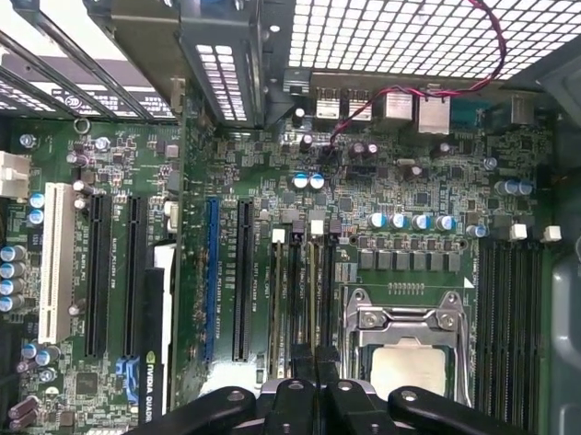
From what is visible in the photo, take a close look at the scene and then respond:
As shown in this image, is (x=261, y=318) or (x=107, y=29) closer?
(x=107, y=29)

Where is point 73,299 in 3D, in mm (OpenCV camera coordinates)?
(-123, 46, 203)

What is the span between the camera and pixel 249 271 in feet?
0.688

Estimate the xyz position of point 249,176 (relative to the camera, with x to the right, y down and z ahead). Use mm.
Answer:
(-24, -24, 213)

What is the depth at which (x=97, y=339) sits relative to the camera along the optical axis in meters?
0.197

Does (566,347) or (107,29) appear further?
(566,347)

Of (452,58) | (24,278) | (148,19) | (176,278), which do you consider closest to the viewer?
(148,19)

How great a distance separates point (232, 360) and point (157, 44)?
16.6 centimetres

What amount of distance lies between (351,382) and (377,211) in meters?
0.117

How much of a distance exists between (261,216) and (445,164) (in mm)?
115

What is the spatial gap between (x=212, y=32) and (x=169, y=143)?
0.113 m

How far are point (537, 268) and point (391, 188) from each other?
99mm

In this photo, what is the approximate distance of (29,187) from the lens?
20.6cm

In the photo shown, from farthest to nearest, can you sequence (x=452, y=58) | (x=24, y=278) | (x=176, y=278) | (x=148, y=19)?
(x=24, y=278), (x=452, y=58), (x=176, y=278), (x=148, y=19)

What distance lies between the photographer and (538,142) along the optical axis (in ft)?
0.733

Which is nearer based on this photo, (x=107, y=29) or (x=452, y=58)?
(x=107, y=29)

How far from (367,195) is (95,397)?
0.196 metres

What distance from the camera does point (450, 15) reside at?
130 mm

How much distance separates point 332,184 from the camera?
0.708 feet

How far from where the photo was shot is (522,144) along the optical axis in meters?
0.223

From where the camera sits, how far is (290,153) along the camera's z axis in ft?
0.706

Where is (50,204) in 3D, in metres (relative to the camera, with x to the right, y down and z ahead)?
(-0.128, -0.007, 0.192)

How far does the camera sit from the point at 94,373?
0.670 feet
